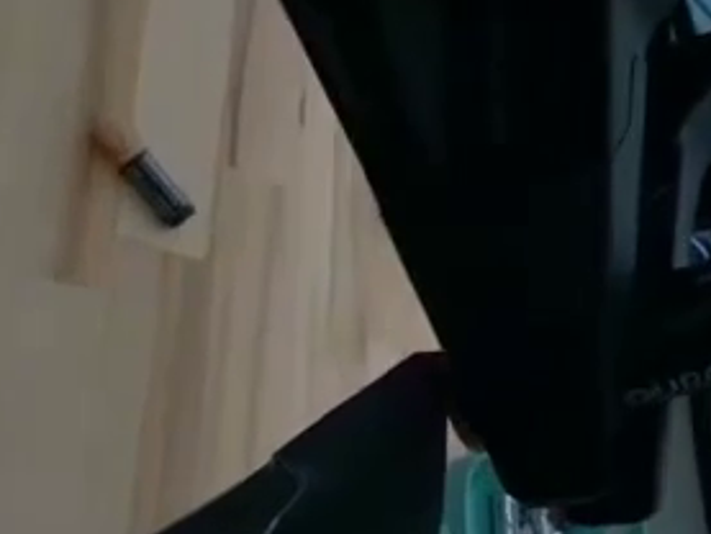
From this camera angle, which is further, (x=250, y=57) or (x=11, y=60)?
(x=250, y=57)

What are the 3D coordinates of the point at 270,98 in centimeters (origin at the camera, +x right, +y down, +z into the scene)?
(-4.1, -8.6, 43.4)

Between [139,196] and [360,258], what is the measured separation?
0.124 meters

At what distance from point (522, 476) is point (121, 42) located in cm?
33.7

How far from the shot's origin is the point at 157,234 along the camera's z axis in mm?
368

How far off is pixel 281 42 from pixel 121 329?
184 millimetres

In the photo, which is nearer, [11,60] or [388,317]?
[11,60]

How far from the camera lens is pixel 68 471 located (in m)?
0.317

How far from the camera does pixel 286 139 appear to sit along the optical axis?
0.433 metres

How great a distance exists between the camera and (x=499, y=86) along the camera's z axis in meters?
0.087

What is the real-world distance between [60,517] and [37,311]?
0.240ft

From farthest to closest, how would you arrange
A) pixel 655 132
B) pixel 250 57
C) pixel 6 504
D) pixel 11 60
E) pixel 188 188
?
1. pixel 250 57
2. pixel 188 188
3. pixel 11 60
4. pixel 6 504
5. pixel 655 132

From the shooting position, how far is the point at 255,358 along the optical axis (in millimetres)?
384

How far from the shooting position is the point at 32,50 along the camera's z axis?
35.2 cm

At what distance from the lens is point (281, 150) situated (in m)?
0.428

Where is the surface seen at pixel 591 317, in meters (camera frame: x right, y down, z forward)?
(0.024, 0.005, 0.082)

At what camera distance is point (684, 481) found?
89.07 inches

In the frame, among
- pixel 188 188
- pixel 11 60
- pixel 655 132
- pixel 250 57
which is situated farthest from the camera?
pixel 250 57

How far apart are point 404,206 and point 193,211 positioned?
0.288 metres

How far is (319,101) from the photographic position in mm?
456

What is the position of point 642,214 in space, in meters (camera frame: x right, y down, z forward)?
(0.035, -0.006, 0.098)

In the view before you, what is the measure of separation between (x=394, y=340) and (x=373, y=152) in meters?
0.357

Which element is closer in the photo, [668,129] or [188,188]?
[668,129]
